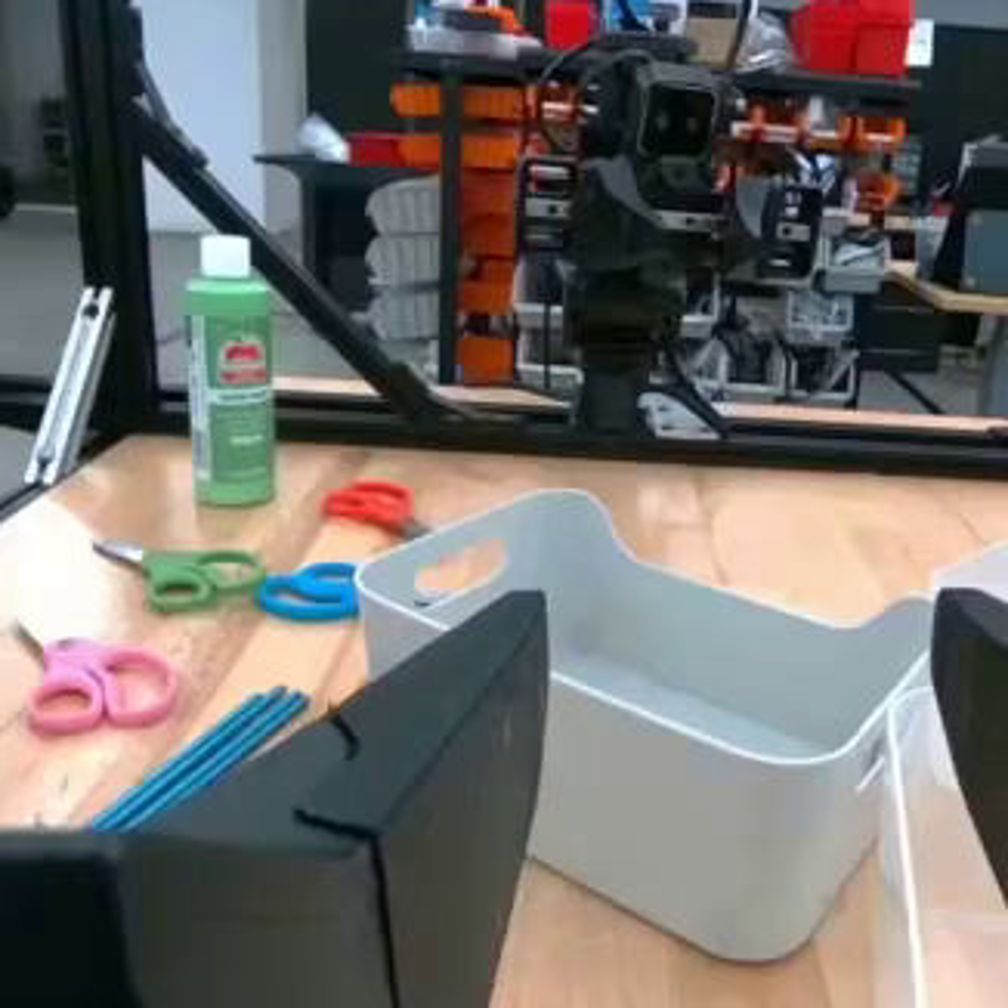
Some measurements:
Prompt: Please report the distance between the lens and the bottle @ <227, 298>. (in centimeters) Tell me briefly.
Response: Looking through the camera, the bottle @ <227, 298> is about 58.6 centimetres away.

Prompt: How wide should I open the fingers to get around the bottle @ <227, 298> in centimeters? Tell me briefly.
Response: The real-world width of the bottle @ <227, 298> is close to 4.5 centimetres.

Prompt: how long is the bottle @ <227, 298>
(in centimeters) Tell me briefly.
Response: The real-world length of the bottle @ <227, 298> comes to approximately 16.3 centimetres.

